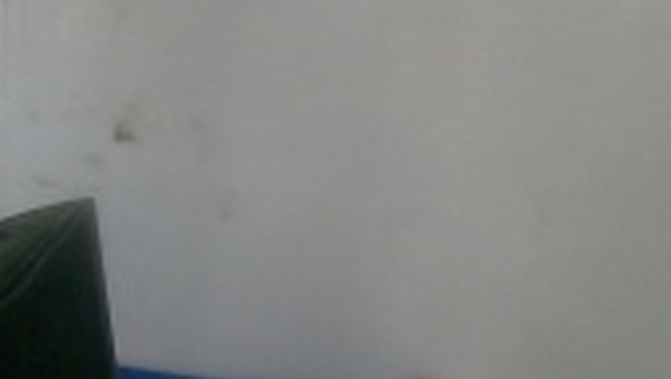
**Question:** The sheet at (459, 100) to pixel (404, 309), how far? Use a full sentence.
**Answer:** Going straight from the sheet at (459, 100) to pixel (404, 309) covers 7.5 cm.

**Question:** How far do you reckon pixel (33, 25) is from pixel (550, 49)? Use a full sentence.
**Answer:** A string stretched from pixel (33, 25) to pixel (550, 49) would measure 16.7 cm.

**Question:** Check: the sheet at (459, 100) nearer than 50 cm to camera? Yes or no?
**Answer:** Yes

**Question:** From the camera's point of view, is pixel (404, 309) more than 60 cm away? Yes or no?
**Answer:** No

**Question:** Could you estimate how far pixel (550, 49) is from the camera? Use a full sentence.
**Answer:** Pixel (550, 49) is at a depth of 26.9 cm.

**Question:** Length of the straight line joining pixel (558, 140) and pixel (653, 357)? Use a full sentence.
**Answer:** The actual distance between pixel (558, 140) and pixel (653, 357) is close to 8.6 cm.

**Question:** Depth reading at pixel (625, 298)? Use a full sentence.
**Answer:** The camera is separated from pixel (625, 298) by 28.8 cm.

